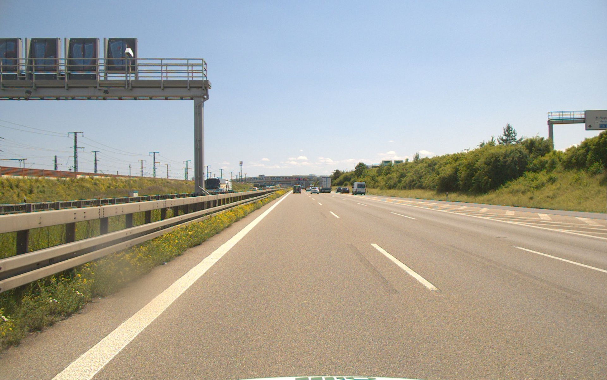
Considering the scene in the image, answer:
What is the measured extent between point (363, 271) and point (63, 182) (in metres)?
71.6

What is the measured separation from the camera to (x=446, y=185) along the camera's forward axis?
74.7 m

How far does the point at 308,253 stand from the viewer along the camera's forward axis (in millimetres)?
11545

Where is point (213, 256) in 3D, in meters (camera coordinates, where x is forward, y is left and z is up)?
(10.84, 2.03, -1.40)

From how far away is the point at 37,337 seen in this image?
5047mm

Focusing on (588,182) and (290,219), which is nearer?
(290,219)

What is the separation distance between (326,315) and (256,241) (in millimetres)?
8123

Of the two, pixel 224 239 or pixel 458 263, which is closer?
pixel 458 263

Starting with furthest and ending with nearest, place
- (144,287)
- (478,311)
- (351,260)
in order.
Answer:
(351,260) → (144,287) → (478,311)

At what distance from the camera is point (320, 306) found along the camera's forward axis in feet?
21.1

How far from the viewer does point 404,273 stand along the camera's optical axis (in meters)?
8.91

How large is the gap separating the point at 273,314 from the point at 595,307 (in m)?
4.11

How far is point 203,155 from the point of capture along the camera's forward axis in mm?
24545

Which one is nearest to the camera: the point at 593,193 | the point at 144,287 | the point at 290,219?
the point at 144,287

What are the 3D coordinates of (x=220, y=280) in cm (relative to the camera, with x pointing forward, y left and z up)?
(827, 143, -144)

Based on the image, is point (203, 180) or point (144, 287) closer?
point (144, 287)

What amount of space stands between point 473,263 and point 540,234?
6.47 m

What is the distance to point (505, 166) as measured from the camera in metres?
60.9

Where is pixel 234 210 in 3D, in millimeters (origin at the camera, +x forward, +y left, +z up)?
(22075, 3221, -951)

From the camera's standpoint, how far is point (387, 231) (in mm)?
17062

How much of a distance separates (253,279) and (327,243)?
551 cm

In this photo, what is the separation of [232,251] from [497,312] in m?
6.80

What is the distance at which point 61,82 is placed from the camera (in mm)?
24139
